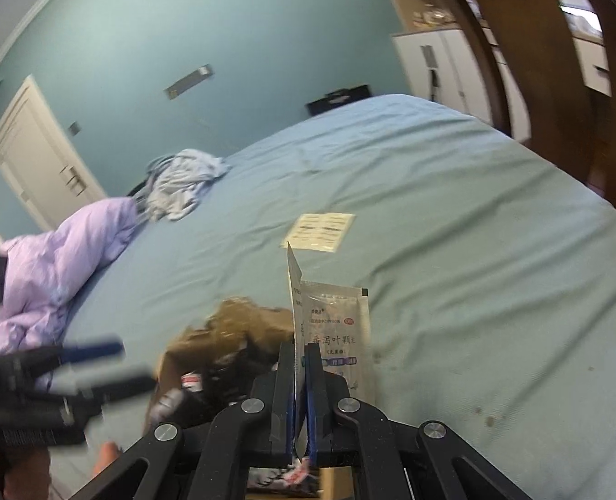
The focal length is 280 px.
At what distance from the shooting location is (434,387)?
199 millimetres

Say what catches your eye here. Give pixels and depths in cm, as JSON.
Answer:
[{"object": "silver sachet", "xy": [337, 321], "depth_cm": 13.7}, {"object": "lilac duvet", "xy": [56, 262], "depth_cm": 58.4}, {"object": "box", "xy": [225, 335], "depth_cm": 23.2}]

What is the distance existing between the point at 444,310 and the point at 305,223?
264 mm

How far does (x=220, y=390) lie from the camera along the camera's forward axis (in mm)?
213

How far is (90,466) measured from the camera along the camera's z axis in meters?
0.22

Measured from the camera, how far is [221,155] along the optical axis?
1811mm

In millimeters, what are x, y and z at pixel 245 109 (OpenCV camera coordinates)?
(-399, -939, 1661)

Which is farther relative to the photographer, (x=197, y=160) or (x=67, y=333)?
(x=197, y=160)

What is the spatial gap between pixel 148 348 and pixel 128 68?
2.01 meters

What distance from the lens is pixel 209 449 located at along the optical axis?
0.05 metres

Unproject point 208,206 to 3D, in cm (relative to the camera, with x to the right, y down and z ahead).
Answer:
(-25.6, -11.7, 69.7)

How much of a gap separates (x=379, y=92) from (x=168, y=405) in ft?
6.54

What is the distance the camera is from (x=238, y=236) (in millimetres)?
503

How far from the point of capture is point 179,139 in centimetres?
170.8

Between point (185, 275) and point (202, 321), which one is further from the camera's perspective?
point (185, 275)

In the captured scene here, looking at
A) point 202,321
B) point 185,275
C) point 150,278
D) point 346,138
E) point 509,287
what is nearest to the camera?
point 509,287

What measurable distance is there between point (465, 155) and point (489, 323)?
34.3 centimetres

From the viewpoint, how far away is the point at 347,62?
1.54 meters
